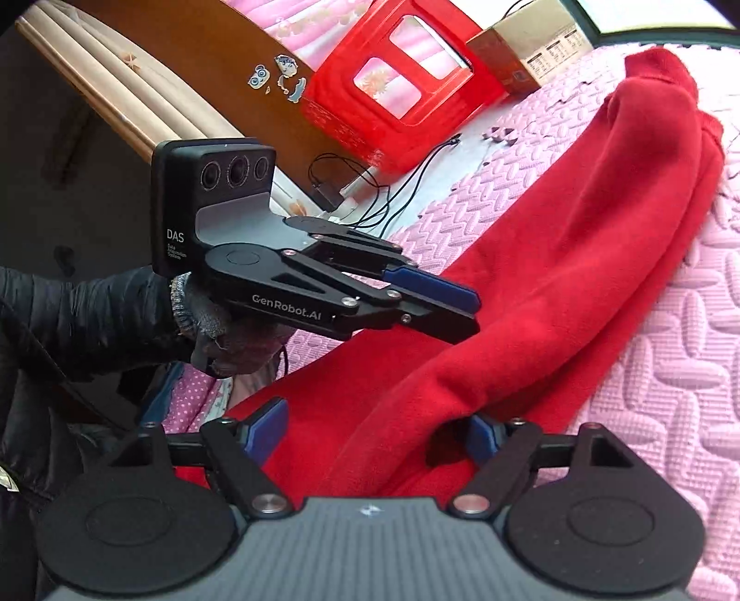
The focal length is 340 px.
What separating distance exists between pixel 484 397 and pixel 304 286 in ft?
0.314

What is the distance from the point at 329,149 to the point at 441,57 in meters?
0.512

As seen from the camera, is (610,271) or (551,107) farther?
(551,107)

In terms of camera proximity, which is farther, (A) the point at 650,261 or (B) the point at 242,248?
(B) the point at 242,248

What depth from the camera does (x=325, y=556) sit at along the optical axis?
42 mm

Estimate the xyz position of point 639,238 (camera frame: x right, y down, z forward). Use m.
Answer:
(0.119, -0.036, 0.114)

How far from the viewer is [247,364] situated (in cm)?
24.5

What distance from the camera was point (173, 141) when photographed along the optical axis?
0.158 m

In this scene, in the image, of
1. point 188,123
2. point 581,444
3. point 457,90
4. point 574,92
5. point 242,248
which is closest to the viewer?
point 581,444

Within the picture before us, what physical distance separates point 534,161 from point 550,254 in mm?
184

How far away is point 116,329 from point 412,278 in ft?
0.975

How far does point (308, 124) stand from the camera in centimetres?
95.9

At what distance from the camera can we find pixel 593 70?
0.318 metres

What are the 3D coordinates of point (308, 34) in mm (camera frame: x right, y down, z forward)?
(-200, -945, 832)

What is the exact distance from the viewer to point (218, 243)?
17.8 cm

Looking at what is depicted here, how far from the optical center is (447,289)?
8.08 inches

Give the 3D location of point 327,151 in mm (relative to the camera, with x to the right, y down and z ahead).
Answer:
(-135, -541, 1009)

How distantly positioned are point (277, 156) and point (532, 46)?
84.6cm

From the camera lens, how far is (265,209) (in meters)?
0.233

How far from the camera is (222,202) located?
191 millimetres

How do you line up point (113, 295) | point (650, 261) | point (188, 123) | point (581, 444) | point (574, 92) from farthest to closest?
point (188, 123) > point (574, 92) > point (113, 295) > point (650, 261) > point (581, 444)

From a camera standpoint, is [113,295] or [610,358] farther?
[113,295]

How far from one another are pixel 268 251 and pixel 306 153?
0.980 m
